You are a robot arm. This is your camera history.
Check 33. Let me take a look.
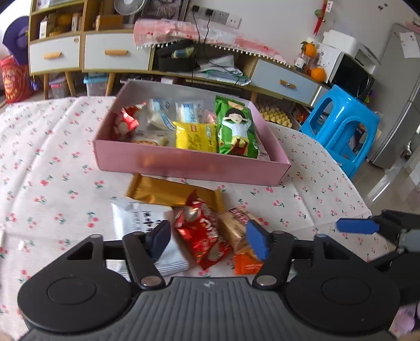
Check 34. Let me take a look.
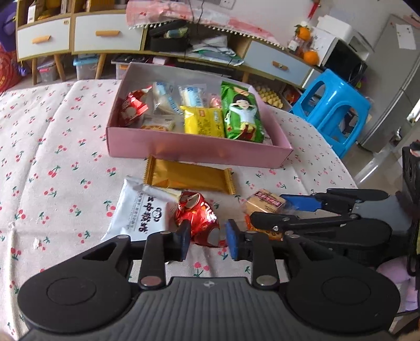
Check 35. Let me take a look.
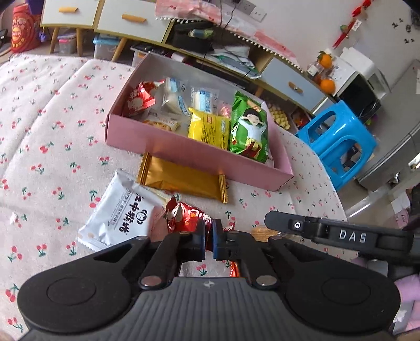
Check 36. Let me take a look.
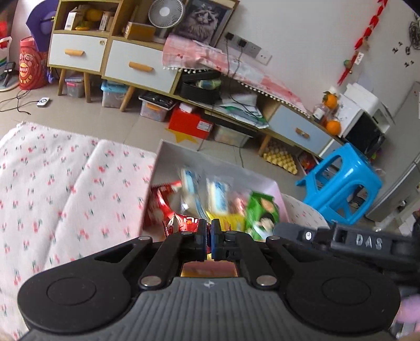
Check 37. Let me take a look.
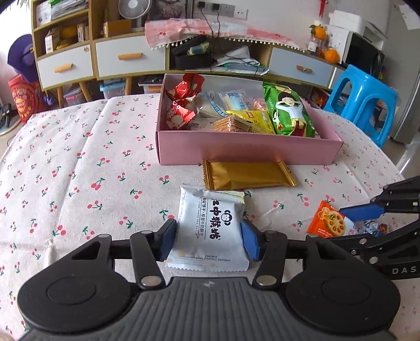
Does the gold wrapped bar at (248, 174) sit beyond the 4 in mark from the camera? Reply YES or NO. YES.
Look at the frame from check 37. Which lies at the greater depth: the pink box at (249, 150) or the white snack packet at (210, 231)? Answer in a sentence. Between the pink box at (249, 150) and the white snack packet at (210, 231), the more distant from the lens is the pink box.
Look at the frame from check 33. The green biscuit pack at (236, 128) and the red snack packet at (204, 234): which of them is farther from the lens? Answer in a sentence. Measured from the camera, the farther of the green biscuit pack at (236, 128) and the red snack packet at (204, 234) is the green biscuit pack.
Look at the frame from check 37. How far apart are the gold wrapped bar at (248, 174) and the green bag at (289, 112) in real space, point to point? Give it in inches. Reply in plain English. Straight-line distance, the gold wrapped bar at (248, 174) to the green bag at (289, 112): 3.9 in.
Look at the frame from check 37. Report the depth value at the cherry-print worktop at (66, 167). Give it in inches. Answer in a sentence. In camera coordinates, the cherry-print worktop at (66, 167) has a depth of 7.7 in.
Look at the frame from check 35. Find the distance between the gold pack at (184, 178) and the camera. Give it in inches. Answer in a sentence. The gold pack at (184, 178) lies at roughly 8.3 in from the camera.
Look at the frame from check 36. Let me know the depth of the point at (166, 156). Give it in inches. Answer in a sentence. Relative to the camera, the point at (166, 156) sits at a depth of 13.3 in.
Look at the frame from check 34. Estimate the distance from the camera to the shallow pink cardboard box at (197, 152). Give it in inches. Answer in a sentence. The distance from the camera to the shallow pink cardboard box at (197, 152) is 9.2 in.
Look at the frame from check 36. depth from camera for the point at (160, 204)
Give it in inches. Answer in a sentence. From the lens, the point at (160, 204) is about 9.7 in away.
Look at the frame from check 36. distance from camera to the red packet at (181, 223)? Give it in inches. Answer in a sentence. Relative to the camera, the red packet at (181, 223) sits at a depth of 8.8 in.
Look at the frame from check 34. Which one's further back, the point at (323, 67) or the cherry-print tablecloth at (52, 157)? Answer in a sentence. Comparing the point at (323, 67) with the cherry-print tablecloth at (52, 157), the object at greater depth is the point at (323, 67).
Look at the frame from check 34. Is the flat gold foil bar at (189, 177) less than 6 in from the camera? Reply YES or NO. NO.
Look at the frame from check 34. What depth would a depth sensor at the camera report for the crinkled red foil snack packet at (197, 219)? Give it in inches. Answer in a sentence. The depth of the crinkled red foil snack packet at (197, 219) is 6.5 in.
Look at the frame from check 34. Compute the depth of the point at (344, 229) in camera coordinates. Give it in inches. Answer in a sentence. The camera is separated from the point at (344, 229) by 4.6 in.
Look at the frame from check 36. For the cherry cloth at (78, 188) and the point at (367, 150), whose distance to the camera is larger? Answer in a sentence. Between the cherry cloth at (78, 188) and the point at (367, 150), the one lying at greater depth is the point at (367, 150).
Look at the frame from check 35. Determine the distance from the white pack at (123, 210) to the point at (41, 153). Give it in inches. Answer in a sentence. The white pack at (123, 210) and the point at (41, 153) are 4.6 in apart.
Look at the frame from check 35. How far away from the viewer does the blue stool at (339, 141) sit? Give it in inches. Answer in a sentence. The photo places the blue stool at (339, 141) at a depth of 31.1 in.
